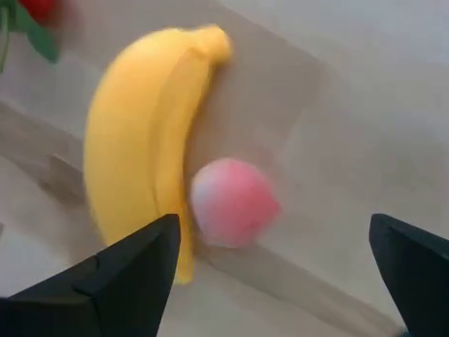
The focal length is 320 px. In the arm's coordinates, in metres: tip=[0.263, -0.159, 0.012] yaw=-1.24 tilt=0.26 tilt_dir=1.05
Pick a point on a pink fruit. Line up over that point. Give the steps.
Pink fruit: at (233, 203)
Where the gripper would land: (288, 210)
Offset right in the picture ≈ -0.017 m
Offset up in the picture ≈ 0.009 m
Picture right, in the arm's axes = (cos(yaw), sin(yaw)) = (cos(-1.24), sin(-1.24)) = (0.325, -0.946)
Picture up, in the arm's axes = (-sin(yaw), cos(yaw)) = (0.946, 0.325)
Move = offset right × picture right + offset up × picture up = -0.017 × (0.325, -0.946) + 0.009 × (0.946, 0.325) = (0.003, 0.019) m
New position = tip + move = (0.263, -0.159) + (0.003, 0.019) = (0.266, -0.140) m
Length of the move = √(0.003² + 0.019²) = 0.019 m
Lined up before moving (within 0.02 m)? 0.019 < 0.02, so yes
